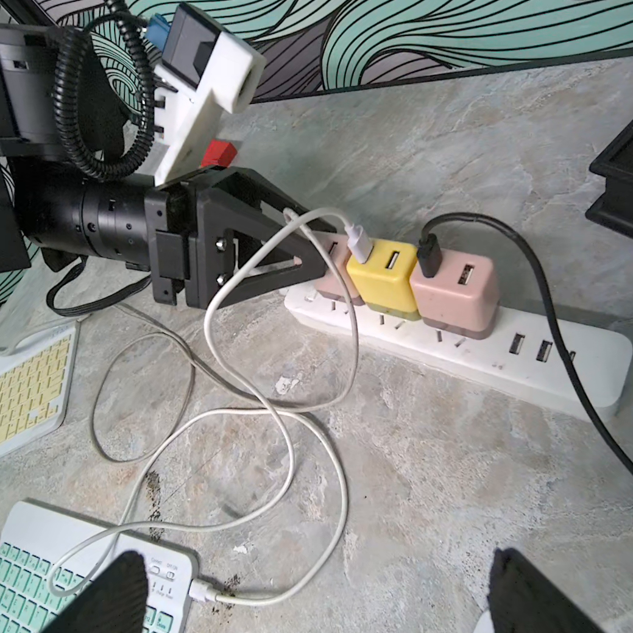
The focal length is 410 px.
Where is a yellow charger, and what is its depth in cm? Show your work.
Pixel: (381, 275)
Edges: (380, 240), (385, 313)
Span in the image = sqrt((385 - 380)^2 + (313 - 240)^2) = 73 px
Real span: about 4.6 cm
Depth = focal length * real span / span in the image = 410 * 4.6 / 73 = 25.8 cm
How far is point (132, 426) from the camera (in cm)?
38.6
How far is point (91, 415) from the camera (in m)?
0.42
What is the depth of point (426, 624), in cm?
21.7
